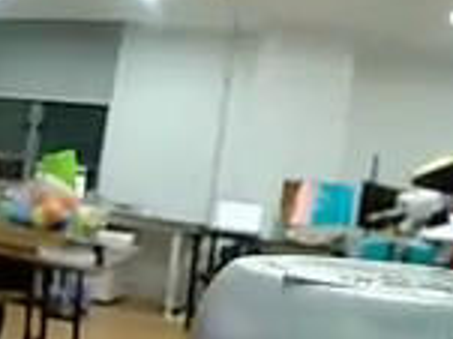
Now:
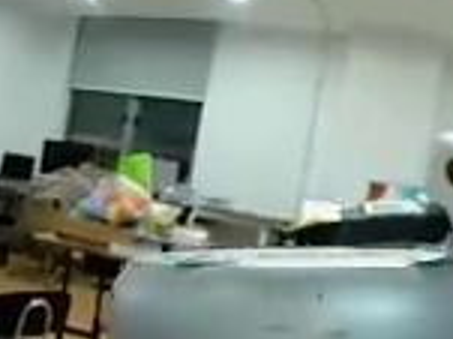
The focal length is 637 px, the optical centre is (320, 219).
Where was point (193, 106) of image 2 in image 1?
[99, 110]
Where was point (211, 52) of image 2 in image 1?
[117, 54]
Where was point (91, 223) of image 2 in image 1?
[16, 228]
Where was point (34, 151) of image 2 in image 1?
out of view
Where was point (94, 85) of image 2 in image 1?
out of view
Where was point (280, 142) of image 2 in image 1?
[189, 144]
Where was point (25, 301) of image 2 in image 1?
out of view
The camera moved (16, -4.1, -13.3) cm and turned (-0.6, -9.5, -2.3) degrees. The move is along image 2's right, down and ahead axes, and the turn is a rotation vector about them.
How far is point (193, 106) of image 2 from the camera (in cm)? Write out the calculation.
Same point in image 1: (99, 110)
Lens distortion: too large to triangulate
Depth ≈ 523.1 cm
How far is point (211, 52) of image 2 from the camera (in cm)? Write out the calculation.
Same point in image 1: (117, 54)
Lens distortion: too large to triangulate
Depth ≈ 522.1 cm
